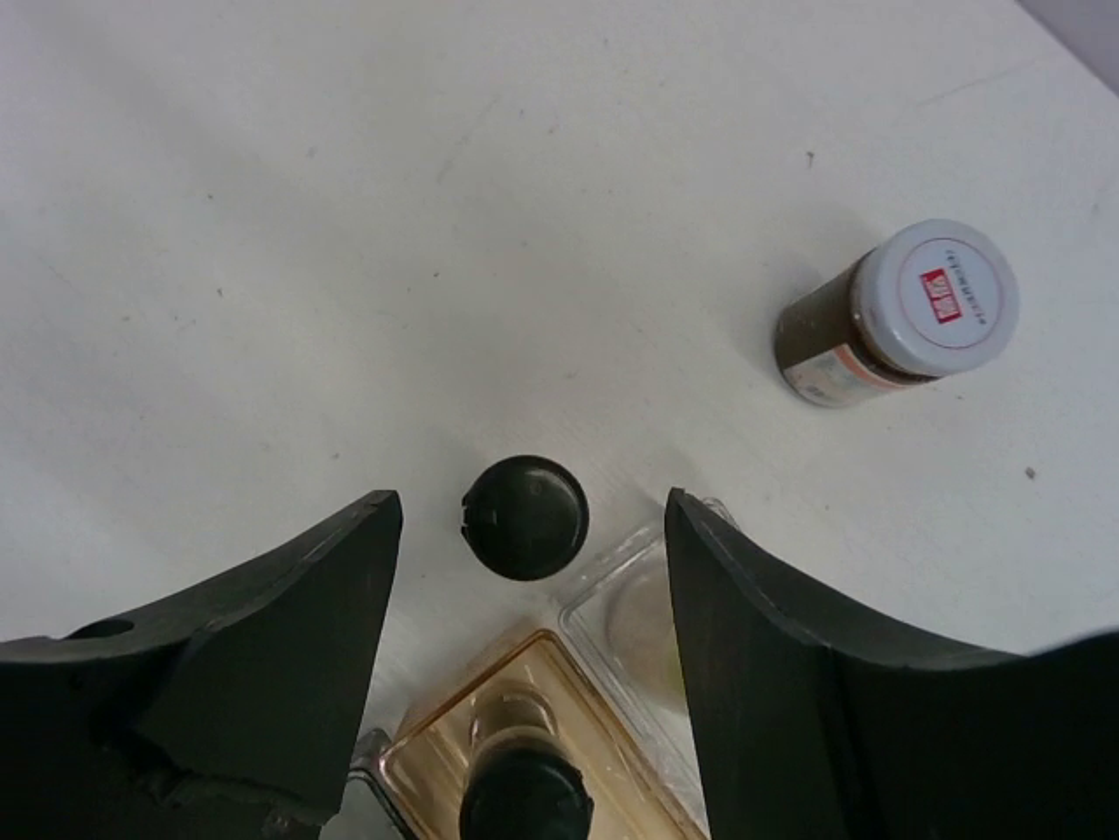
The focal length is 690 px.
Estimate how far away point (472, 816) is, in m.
0.207
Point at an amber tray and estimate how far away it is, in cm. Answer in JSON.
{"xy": [429, 744], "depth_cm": 25.1}
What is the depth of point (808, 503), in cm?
34.5
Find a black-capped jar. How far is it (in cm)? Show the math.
Location: (525, 518)
Edges: (481, 562), (570, 473)
Span in pixels = √((570 − 481)² + (562 − 473)²) = 126 px
Real span ≈ 4.1 cm
Depth = focal length × real span ÷ span in pixels = 690 × 4.1 ÷ 126 = 22.5 cm
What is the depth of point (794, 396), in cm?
35.1
